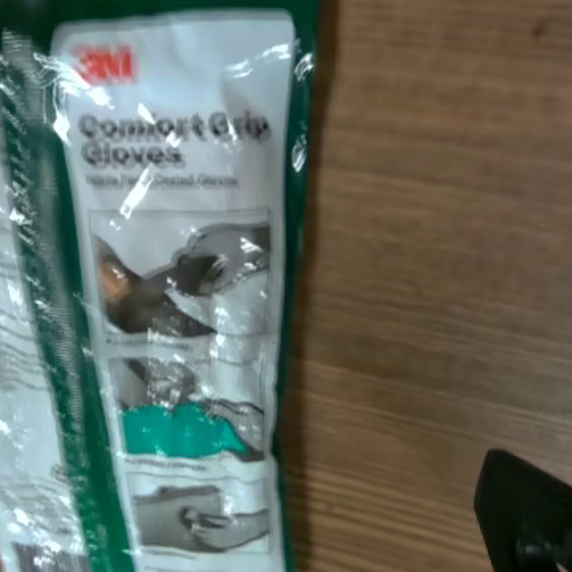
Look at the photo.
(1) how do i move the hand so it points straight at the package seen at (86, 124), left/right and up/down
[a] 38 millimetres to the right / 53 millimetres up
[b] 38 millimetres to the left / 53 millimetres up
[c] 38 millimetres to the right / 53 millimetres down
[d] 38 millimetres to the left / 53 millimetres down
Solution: [b]
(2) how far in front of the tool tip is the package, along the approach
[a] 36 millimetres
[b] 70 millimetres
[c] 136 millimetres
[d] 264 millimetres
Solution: [b]
